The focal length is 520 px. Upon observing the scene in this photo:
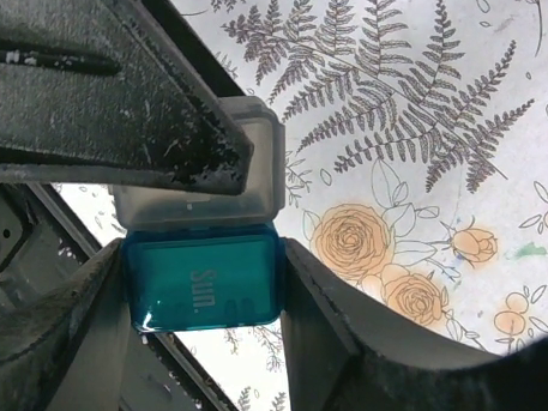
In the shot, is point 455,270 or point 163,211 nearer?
point 163,211

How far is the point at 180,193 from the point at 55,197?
241 mm

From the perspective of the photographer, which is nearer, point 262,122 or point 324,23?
point 262,122

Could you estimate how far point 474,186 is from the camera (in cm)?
25.9

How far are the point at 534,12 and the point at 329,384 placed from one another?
0.744ft

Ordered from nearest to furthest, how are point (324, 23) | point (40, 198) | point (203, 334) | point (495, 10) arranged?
point (495, 10), point (324, 23), point (203, 334), point (40, 198)

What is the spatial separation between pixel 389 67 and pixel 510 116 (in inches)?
2.35

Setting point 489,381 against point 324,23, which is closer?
point 489,381

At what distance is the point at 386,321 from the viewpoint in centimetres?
9.0

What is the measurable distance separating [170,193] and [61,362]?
51mm

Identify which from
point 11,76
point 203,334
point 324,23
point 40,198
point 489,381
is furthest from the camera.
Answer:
point 40,198

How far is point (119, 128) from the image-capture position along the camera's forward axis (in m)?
0.10

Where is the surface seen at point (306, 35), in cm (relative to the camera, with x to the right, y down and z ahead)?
(1.6, -9.0, 27.5)

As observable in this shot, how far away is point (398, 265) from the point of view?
27.0 centimetres

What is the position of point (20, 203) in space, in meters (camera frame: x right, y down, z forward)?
(-0.170, -0.001, 0.330)

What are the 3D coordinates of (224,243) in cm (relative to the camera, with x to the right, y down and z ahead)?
(-1.2, 0.9, 12.1)

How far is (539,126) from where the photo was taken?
0.821 ft

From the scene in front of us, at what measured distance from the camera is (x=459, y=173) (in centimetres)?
26.0

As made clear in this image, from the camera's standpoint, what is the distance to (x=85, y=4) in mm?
92

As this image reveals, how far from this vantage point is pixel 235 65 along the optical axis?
0.940ft

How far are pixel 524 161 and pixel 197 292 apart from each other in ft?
0.62

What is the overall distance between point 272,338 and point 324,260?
5.3cm

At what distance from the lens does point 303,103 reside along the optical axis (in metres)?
0.28
